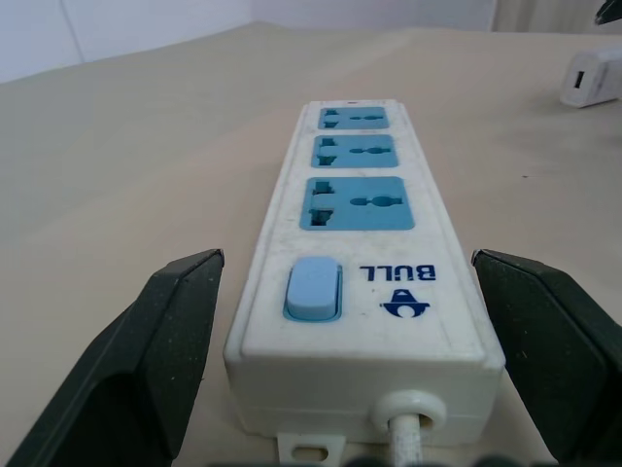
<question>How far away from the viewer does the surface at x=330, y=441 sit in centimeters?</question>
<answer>8.8 centimeters.</answer>
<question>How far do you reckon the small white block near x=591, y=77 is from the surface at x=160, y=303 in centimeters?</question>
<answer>31.7 centimeters.</answer>
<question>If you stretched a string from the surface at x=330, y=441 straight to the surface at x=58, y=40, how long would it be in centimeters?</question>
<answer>58.8 centimeters.</answer>
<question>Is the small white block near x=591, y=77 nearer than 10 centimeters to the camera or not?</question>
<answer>No.</answer>
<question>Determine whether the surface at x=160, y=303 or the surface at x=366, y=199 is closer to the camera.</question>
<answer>The surface at x=160, y=303.</answer>
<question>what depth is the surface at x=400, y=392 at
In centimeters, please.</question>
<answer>7.7 centimeters.</answer>
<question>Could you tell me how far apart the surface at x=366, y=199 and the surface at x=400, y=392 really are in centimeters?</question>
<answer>6.1 centimeters.</answer>
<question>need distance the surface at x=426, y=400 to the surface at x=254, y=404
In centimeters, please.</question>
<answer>3.6 centimeters.</answer>
